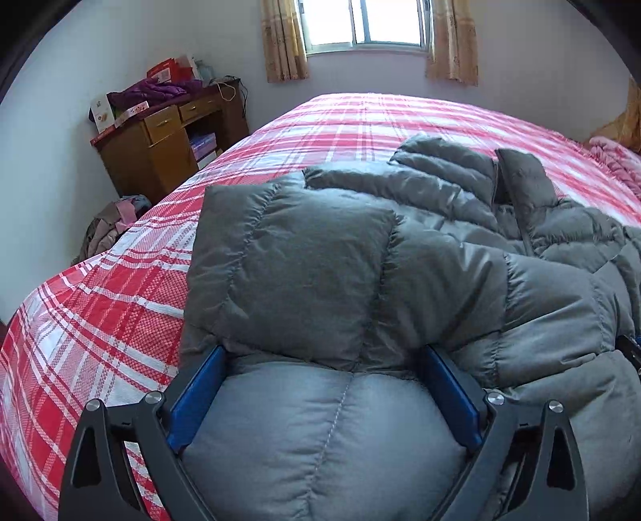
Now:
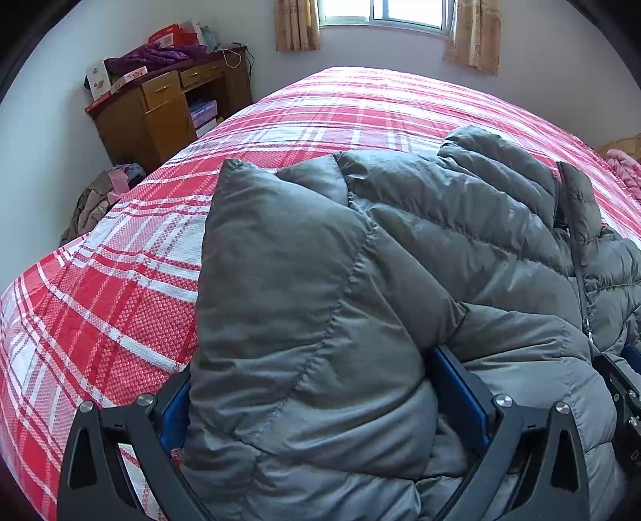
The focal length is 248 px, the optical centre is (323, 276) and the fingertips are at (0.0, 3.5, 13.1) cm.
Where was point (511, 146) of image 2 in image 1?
[452, 145]
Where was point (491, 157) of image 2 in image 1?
[432, 155]
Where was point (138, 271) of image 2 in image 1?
[162, 260]
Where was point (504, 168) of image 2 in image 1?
[441, 161]
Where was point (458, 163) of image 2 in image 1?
[400, 163]
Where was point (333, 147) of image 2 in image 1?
[310, 166]
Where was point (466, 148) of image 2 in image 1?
[410, 152]
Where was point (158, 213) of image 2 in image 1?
[175, 223]
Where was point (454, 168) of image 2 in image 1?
[394, 167]
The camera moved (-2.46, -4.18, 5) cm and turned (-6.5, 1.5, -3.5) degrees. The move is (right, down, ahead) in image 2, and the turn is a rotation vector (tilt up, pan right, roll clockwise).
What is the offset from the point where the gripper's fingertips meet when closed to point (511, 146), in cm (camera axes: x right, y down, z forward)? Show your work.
Same point in image 1: (452, 145)
Lens distortion: too large to triangulate
Depth by eye ≈ 14.6 cm
Right of the camera ≈ 16.4 cm
Down from the camera ≈ -11.3 cm
Offset = (right, down, depth) − fingertips = (16.4, -11.3, 14.6) − (0.0, 3.5, 13.1) = (16.4, -14.8, 1.5) cm
Would closing now pinch that exact spot? no
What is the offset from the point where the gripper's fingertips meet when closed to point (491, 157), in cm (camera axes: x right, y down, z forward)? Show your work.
Same point in image 1: (432, 155)
Lens distortion: too large to triangulate
Depth by eye ≈ 15.0 cm
Right of the camera ≈ 13.7 cm
Down from the camera ≈ -9.7 cm
Offset = (right, down, depth) − fingertips = (13.7, -9.7, 15.0) − (0.0, 3.5, 13.1) = (13.7, -13.2, 1.9) cm
Would closing now pinch that exact spot? no
